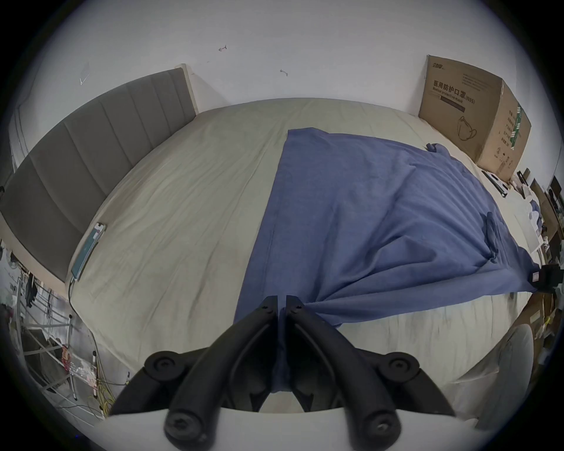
Prompt: Note to self: check how much farther the spot at pixel <206, 128> is from the camera than the spot at pixel <371, 216>. Report lengths in m. Return JSON.
Response: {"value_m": 0.338}

Prompt: the spot at pixel <232, 353> vs the spot at pixel <236, 152>, which is further away
Return JSON.
Response: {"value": "spot at pixel <236, 152>"}

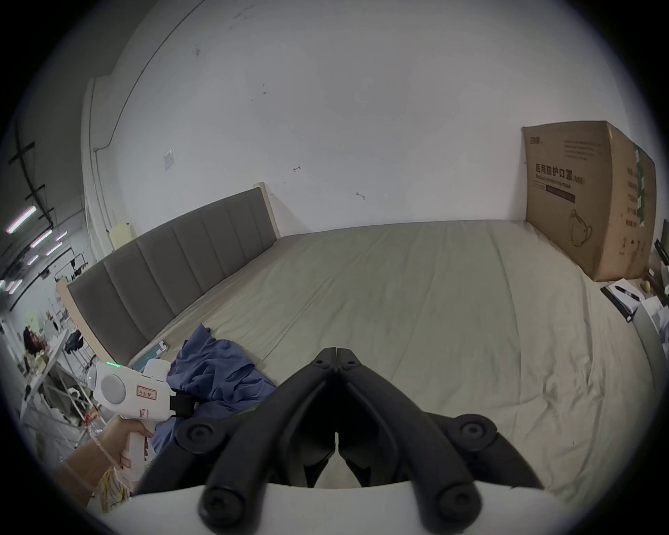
Prompt: Note to self: check how much farther the spot at pixel <289, 204> is from the camera than the spot at pixel <259, 386>. Report lengths in m. Return JSON.
Response: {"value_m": 0.851}

Prompt: the spot at pixel <262, 362> vs the spot at pixel <371, 382>, which is further away
Return JSON.
Response: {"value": "spot at pixel <262, 362>"}

